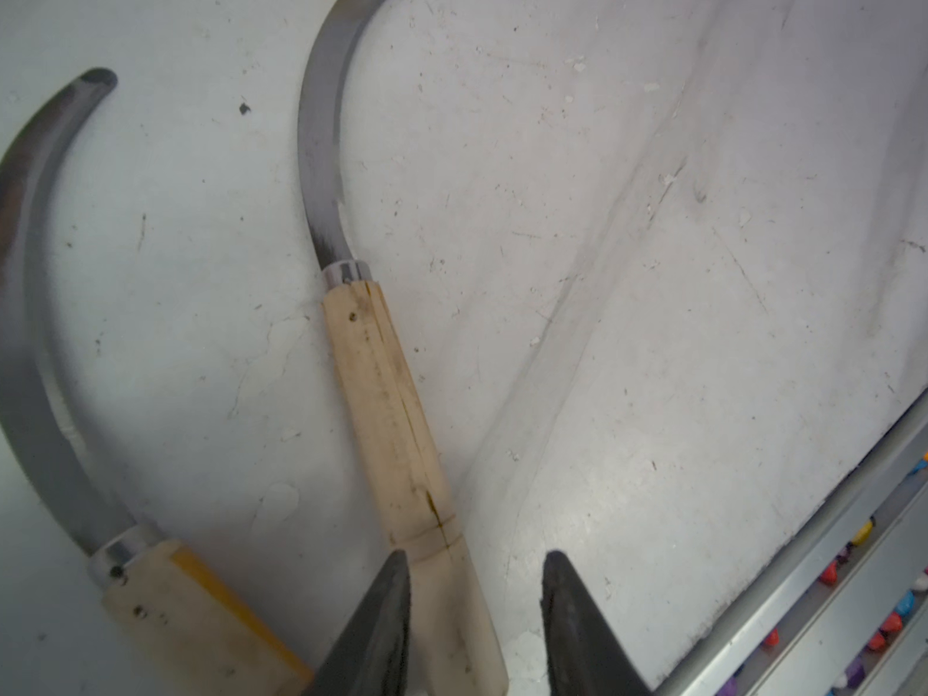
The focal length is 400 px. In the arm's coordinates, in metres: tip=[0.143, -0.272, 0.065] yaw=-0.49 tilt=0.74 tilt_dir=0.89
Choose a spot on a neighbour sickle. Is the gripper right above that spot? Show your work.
Neighbour sickle: at (20, 344)
Where the gripper would land: (469, 548)
Offset right in the image ≈ -0.147 m
Offset up in the image ≈ 0.060 m
Image right, in the arm's axes = (cos(yaw), sin(yaw)) = (cos(-0.49), sin(-0.49)) = (0.882, -0.471)
Image up, in the arm's axes = (-sin(yaw), cos(yaw)) = (0.471, 0.882)
Move = offset right × image right + offset up × image up = -0.147 × (0.882, -0.471) + 0.060 × (0.471, 0.882) = (-0.101, 0.122) m
New position = tip + move = (0.143, -0.272) + (-0.101, 0.122) = (0.042, -0.150) m
Distance to move = √((-0.101)² + 0.122²) = 0.158 m
Lined up (within 0.02 m)? 0.158 ≥ 0.02, so no
